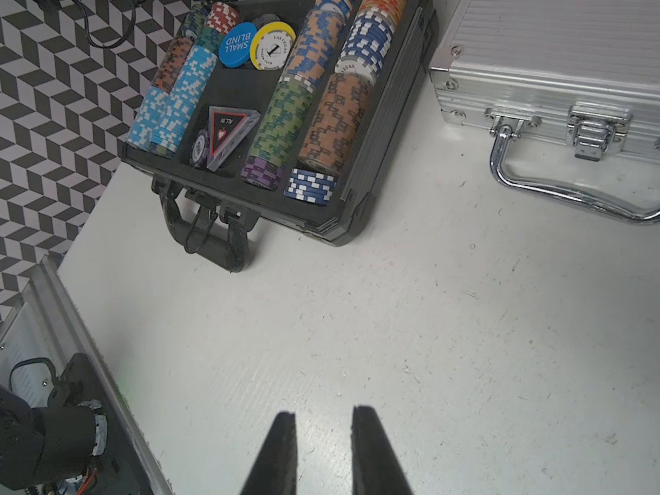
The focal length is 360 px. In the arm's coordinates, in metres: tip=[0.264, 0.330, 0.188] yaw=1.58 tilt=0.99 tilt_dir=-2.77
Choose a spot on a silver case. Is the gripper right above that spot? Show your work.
Silver case: pixel (626, 7)
Where the gripper would land: (423, 408)
Error right in the image ~ 0.145 m
Error up in the image ~ 0.187 m
Image right, in the arm's axes = (cos(yaw), sin(yaw)) = (cos(1.58), sin(1.58)) = (-0.009, 1.000)
Image up, in the arm's axes = (-sin(yaw), cos(yaw)) = (-1.000, -0.009)
Move = error right * image right + error up * image up = 0.145 * (-0.009, 1.000) + 0.187 * (-1.000, -0.009) = (-0.188, 0.143) m
Goal = tip + move = (0.264, 0.330) + (-0.188, 0.143) = (0.076, 0.473) m
Distance to move = sqrt((-0.188)**2 + 0.143**2) = 0.236 m
Lined up (within 0.02 m)? 0.236 >= 0.02, so no
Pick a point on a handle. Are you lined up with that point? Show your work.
Handle: pixel (507, 129)
Where the gripper would land: (423, 408)
Error right in the image ~ 0.081 m
Error up in the image ~ 0.158 m
Image right, in the arm's axes = (cos(yaw), sin(yaw)) = (cos(1.58), sin(1.58)) = (-0.009, 1.000)
Image up, in the arm's axes = (-sin(yaw), cos(yaw)) = (-1.000, -0.009)
Move = error right * image right + error up * image up = 0.081 * (-0.009, 1.000) + 0.158 * (-1.000, -0.009) = (-0.159, 0.080) m
Goal = tip + move = (0.264, 0.330) + (-0.159, 0.080) = (0.105, 0.410) m
Distance to move = sqrt((-0.159)**2 + 0.080**2) = 0.178 m
Lined up (within 0.02 m)? 0.178 >= 0.02, so no
